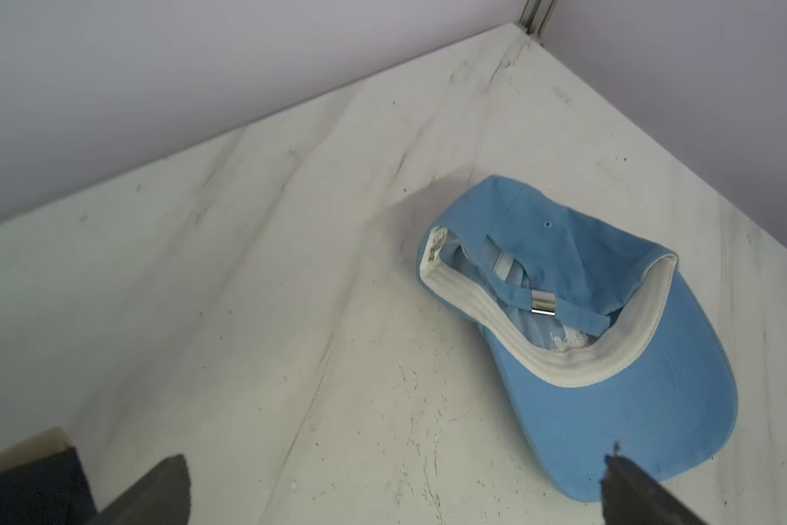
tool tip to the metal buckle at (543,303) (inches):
11.3
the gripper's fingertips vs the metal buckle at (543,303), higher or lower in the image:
lower
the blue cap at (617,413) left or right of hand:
right
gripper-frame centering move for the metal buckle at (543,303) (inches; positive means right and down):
[4.8, 4.4]
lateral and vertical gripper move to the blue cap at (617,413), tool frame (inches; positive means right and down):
[6.5, 6.2]
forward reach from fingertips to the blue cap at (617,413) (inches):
6.5
